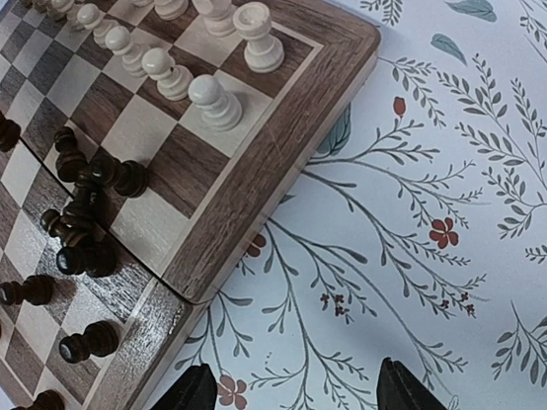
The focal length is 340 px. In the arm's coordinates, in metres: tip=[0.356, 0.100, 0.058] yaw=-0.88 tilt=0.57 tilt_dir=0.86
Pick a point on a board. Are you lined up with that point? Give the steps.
Board: at (303, 102)
Where the gripper would land: (306, 337)
Gap right in the image ≈ 0.003 m
Gap up in the image ≈ 0.098 m
Image right, in the arm's axes = (cos(yaw), sin(yaw)) = (cos(-0.88), sin(-0.88)) = (0.637, -0.771)
Image up, in the arm's axes = (-sin(yaw), cos(yaw)) = (0.771, 0.637)
Move = gap right · image right + gap up · image up = 0.003 · (0.637, -0.771) + 0.098 · (0.771, 0.637) = (0.077, 0.060) m
Goal = tip + move = (0.356, 0.100) + (0.077, 0.060) = (0.433, 0.160) m
Distance to move = √(0.077² + 0.060²) = 0.098 m
Lined up (within 0.02 m)? 0.098 ≥ 0.02, so no
